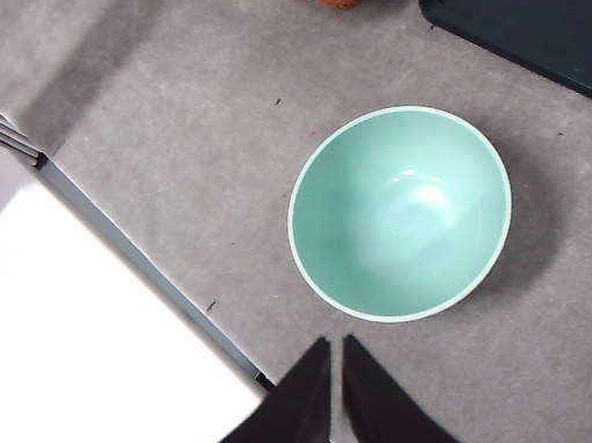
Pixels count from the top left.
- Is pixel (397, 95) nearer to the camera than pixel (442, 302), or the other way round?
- pixel (442, 302)
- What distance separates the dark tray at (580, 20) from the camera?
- 0.316 metres
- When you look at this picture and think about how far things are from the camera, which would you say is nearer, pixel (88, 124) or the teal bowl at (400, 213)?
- the teal bowl at (400, 213)
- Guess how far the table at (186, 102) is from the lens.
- 0.435 metres
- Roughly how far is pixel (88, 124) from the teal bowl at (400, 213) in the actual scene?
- 0.297 metres
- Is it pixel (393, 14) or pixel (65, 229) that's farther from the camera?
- pixel (65, 229)
